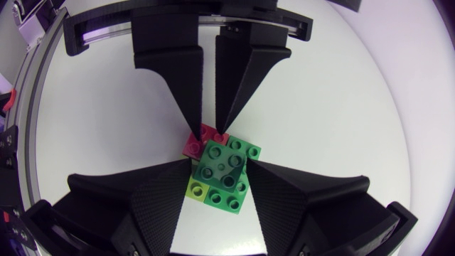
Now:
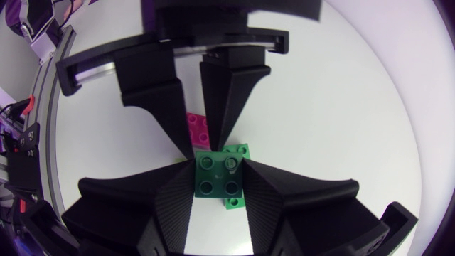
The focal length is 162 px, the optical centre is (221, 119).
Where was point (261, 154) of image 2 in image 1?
hidden
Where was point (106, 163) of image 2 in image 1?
hidden
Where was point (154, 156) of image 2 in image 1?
hidden
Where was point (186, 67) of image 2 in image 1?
hidden
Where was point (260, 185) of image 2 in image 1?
on the gripper
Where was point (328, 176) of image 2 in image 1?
hidden
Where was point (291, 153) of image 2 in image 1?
hidden
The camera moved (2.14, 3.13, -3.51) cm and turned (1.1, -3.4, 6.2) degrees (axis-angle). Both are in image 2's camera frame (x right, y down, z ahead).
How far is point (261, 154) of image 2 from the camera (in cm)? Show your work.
Match in image 1: hidden, so can't triangulate
Depth ≈ 17.8 cm
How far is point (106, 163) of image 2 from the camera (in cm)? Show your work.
Match in image 1: hidden, so can't triangulate
Depth ≈ 15.5 cm
